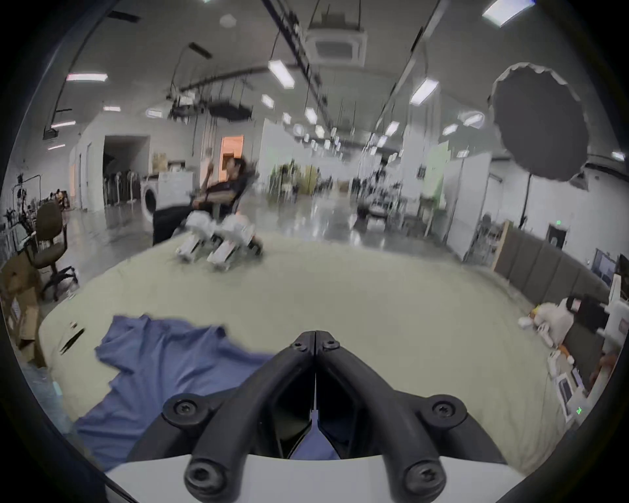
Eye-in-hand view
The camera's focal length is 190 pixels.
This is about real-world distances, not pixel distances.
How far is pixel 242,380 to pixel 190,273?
About 17.3 inches.
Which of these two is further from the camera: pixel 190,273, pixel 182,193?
Pixel 182,193.
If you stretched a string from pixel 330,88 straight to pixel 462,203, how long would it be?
About 237.9 inches.
